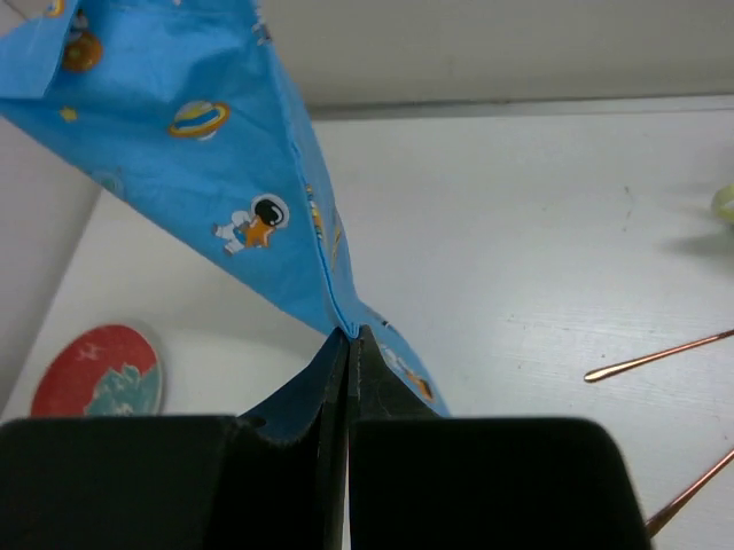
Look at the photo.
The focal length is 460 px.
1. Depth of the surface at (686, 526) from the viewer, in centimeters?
41.0 cm
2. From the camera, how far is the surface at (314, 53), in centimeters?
62.8 cm
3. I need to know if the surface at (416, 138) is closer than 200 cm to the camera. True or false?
true
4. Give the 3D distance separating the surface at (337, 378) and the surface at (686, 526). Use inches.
18.7 in
